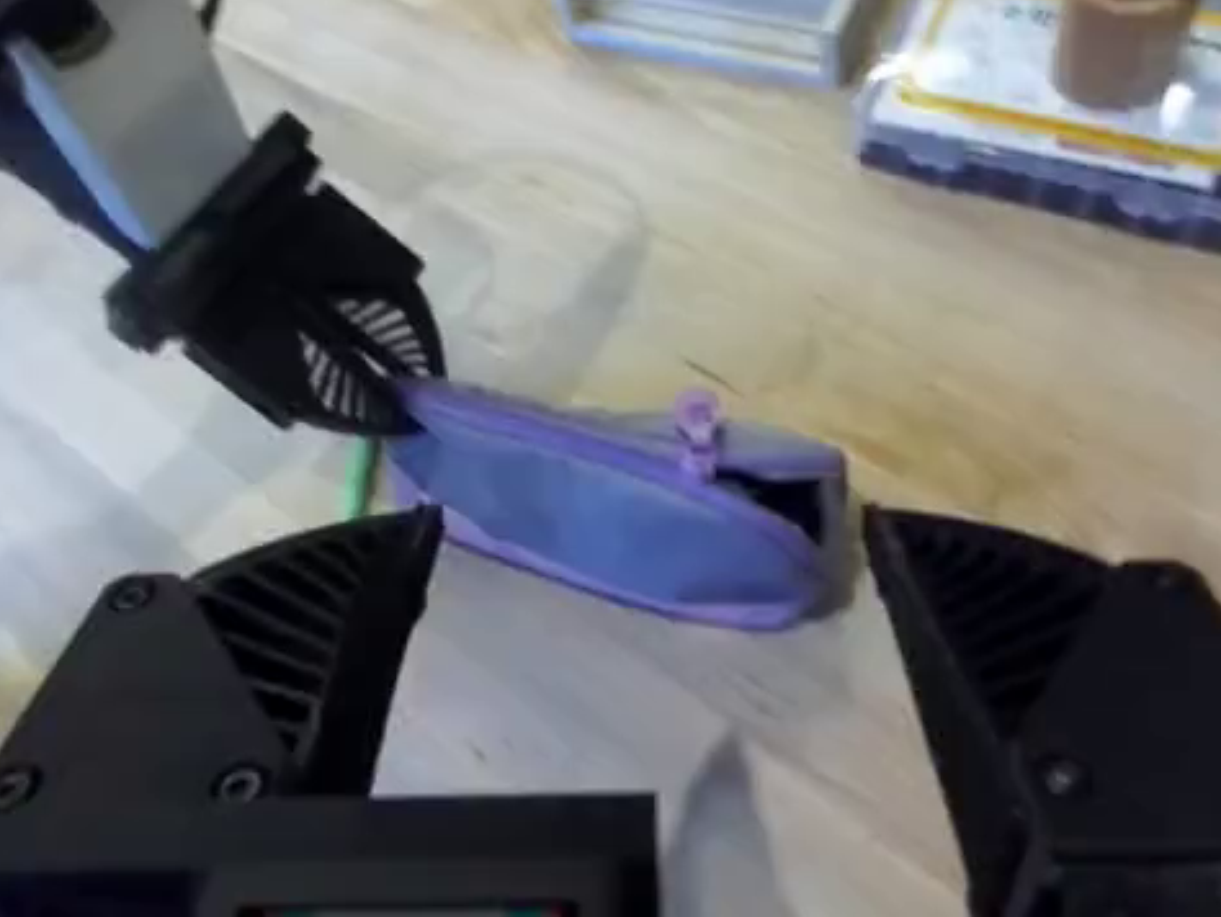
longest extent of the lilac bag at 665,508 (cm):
21.3
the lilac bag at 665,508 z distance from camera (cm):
36.2
